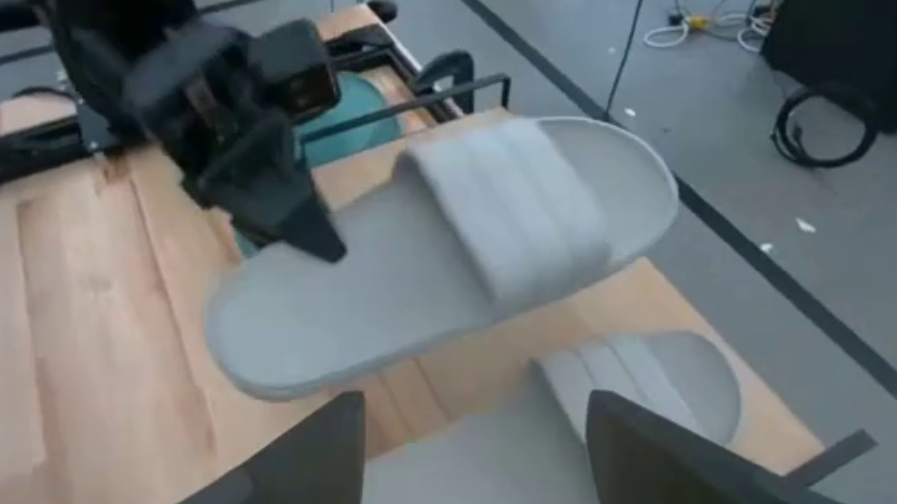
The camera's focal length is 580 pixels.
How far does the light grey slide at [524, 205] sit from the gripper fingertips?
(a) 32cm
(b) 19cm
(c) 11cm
(b) 19cm
